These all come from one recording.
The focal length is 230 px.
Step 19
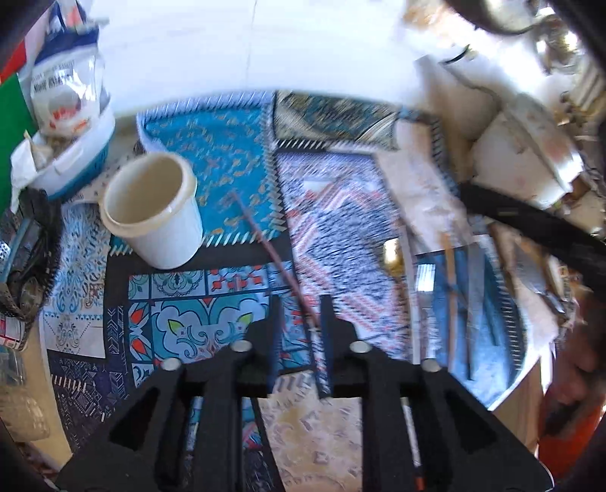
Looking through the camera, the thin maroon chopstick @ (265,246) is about 259 mm away.
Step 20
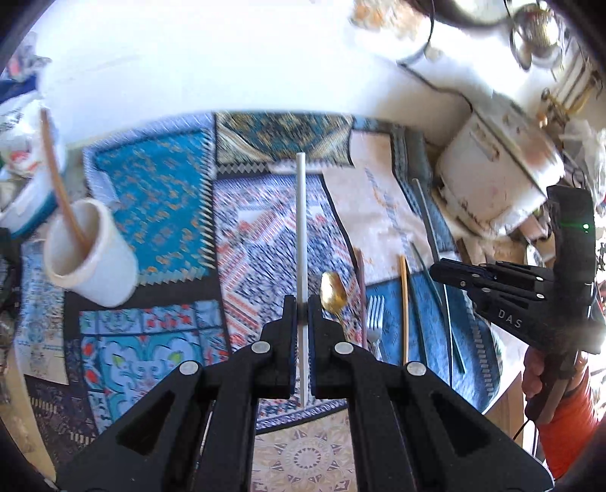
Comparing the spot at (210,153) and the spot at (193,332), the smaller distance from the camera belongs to the spot at (193,332).
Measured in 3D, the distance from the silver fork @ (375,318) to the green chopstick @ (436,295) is 123 mm.
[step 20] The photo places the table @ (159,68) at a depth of 206 mm.
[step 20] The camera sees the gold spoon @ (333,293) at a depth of 261 mm.
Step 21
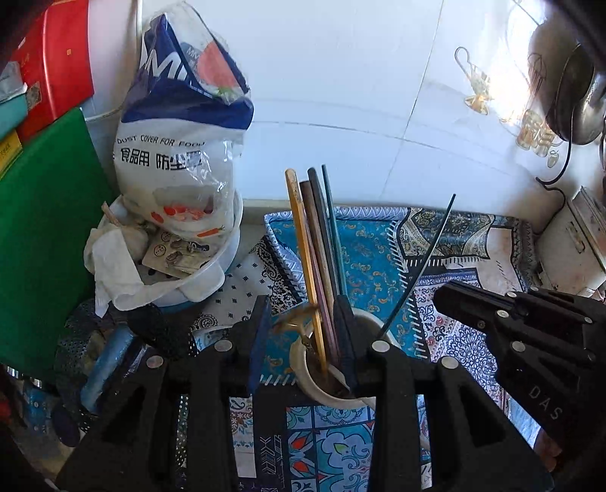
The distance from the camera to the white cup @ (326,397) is 152 mm.
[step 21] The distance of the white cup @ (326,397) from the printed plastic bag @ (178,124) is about 243 mm.
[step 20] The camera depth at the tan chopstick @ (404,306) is 287 mm.
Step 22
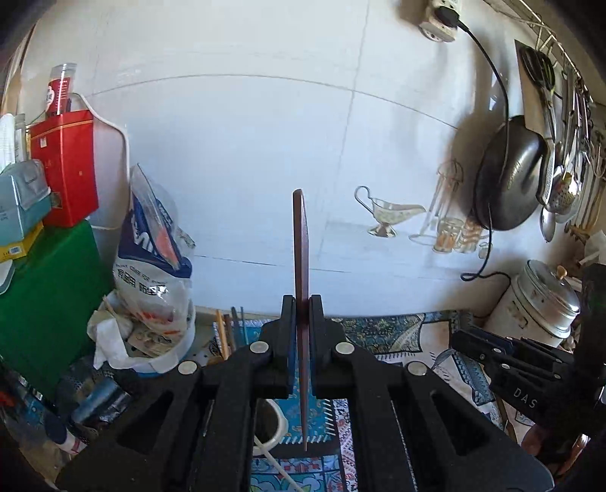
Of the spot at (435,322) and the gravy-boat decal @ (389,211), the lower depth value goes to the gravy-boat decal @ (389,211).
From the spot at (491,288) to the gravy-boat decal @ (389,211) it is 431 mm.
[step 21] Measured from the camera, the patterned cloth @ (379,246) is 371 mm away.
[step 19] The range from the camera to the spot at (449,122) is 399 mm.
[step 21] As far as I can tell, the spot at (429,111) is 231 mm from the camera.
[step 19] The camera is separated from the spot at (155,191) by 191 mm.
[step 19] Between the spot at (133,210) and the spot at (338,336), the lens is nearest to the spot at (338,336).
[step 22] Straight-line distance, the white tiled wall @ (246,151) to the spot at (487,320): 723 mm.
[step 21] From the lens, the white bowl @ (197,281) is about 197 mm away.
